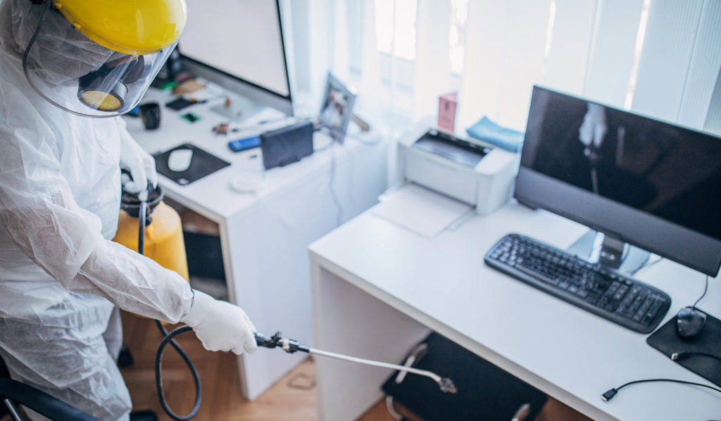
Operator: Width of the white latex glove at (220, 325) please. A rough figure will do. Write numbers in words.
Robot: eleven centimetres
Operator: So how long's the black keyboard? A rough figure will do. Write numbers in words.
Robot: forty-one centimetres
Operator: How far does the monitor stand at (609, 252) lie from the point of view of this shot? A rough figure will do. Write numbers in words.
Robot: two hundred eight centimetres
